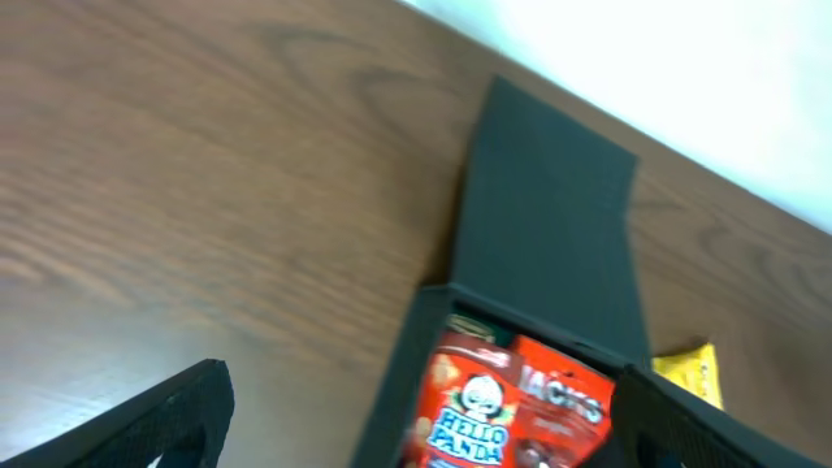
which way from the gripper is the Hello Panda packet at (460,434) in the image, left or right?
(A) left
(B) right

(B)

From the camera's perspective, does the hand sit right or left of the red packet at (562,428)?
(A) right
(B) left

(B)

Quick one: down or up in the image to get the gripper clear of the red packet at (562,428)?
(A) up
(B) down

(A)

